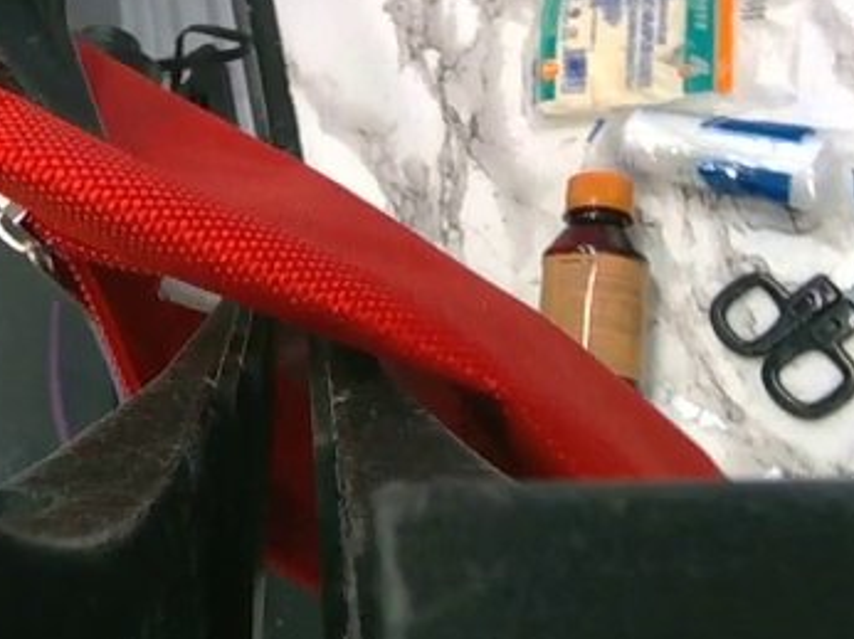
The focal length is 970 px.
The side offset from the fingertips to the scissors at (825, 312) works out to 20.4 centimetres to the right.
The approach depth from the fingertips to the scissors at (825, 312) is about 12.6 centimetres.
